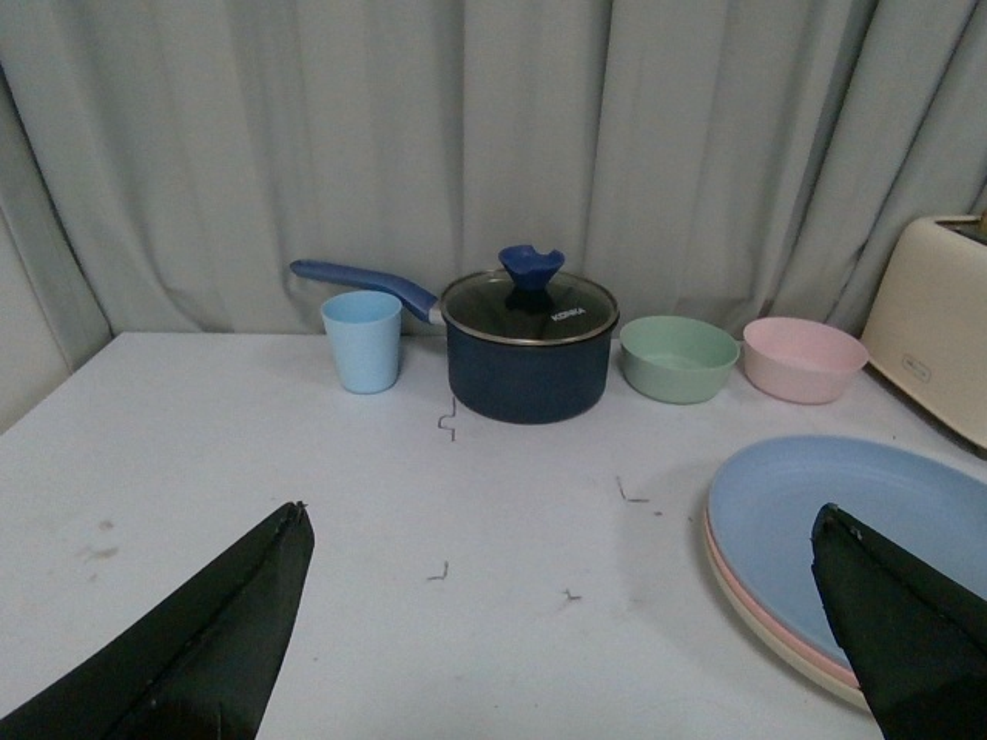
The lateral correction needed for the blue plate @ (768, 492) is to the right.
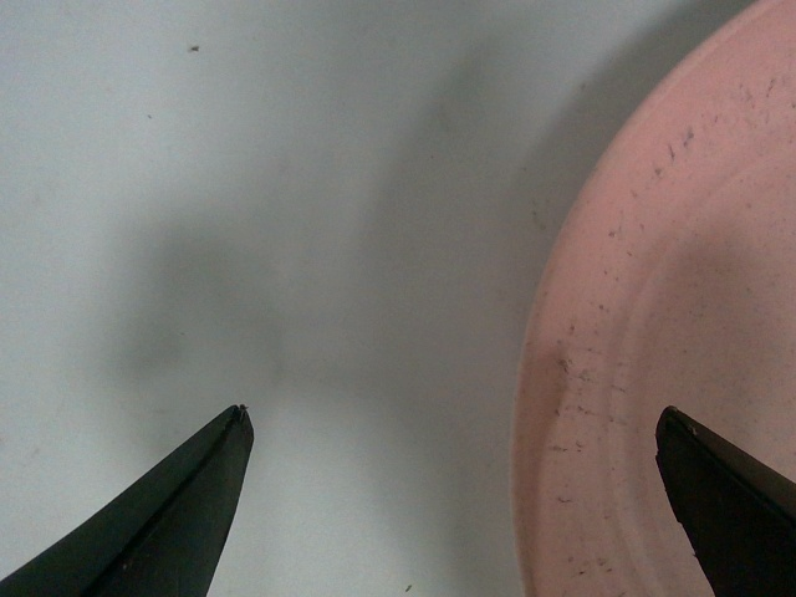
The lateral correction needed for the pink plate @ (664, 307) is to the right.
